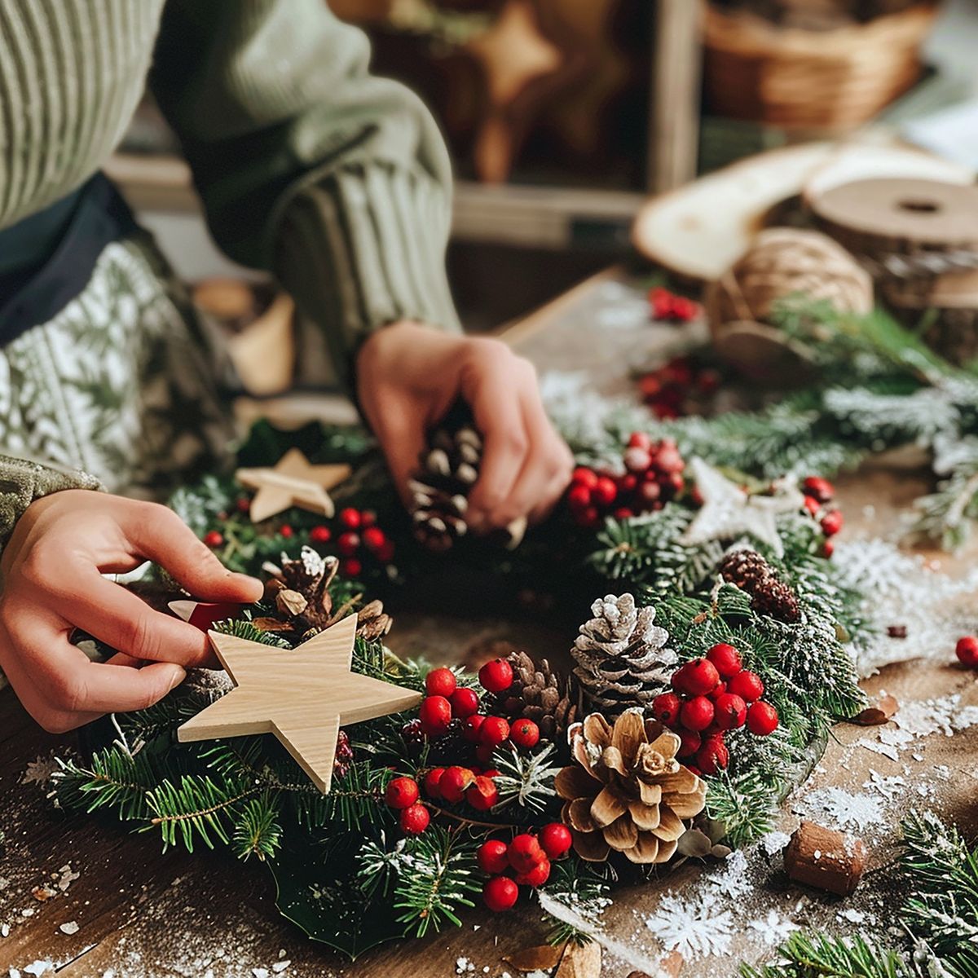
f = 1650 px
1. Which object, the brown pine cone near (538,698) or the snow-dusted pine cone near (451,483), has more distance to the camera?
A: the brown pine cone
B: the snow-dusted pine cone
B: the snow-dusted pine cone
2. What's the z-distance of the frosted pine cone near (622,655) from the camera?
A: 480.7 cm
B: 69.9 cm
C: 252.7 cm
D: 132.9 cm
B: 69.9 cm
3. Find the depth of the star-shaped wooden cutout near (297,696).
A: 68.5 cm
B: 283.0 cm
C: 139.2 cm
A: 68.5 cm
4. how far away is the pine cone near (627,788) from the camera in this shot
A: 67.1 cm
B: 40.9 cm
A: 67.1 cm
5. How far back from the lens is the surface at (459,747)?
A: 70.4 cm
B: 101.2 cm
A: 70.4 cm
